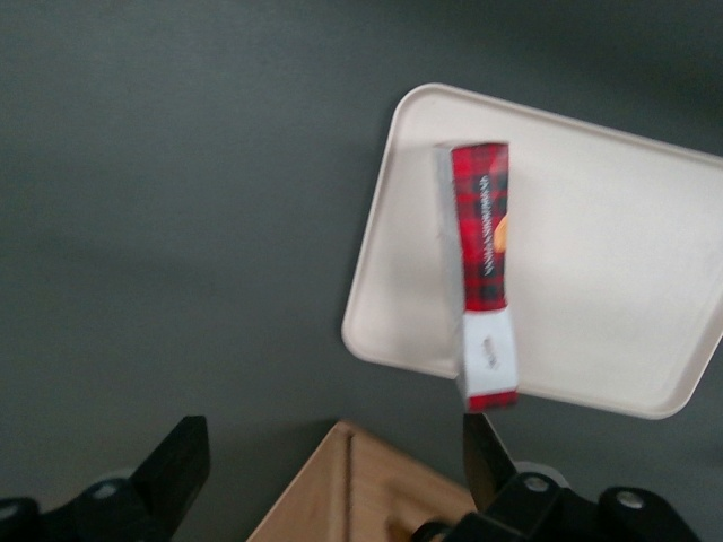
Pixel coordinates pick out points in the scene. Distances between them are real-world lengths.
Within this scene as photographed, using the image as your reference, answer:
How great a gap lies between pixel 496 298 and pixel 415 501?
0.737 ft

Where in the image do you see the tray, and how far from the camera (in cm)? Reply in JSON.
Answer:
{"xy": [632, 260], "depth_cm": 42.5}

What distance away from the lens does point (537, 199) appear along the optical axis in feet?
1.33

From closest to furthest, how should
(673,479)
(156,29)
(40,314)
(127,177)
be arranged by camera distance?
(156,29) < (127,177) < (40,314) < (673,479)

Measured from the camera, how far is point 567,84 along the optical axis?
1.242 feet

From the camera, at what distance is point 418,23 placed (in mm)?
363

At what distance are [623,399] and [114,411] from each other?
1.789 ft

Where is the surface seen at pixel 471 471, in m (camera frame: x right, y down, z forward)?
(0.033, 0.059, 0.133)

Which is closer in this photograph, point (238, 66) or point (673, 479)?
point (238, 66)

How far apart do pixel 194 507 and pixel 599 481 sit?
464 mm

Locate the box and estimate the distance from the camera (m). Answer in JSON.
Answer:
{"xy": [482, 271], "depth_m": 0.306}

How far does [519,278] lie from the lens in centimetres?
42.9

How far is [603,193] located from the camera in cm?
40.6

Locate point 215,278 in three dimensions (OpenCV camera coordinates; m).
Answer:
(-0.145, 0.001, 0.425)

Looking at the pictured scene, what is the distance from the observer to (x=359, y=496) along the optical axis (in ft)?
1.22

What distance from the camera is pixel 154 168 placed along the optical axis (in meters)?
0.39

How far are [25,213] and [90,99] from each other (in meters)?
0.13

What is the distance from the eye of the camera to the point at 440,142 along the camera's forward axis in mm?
391
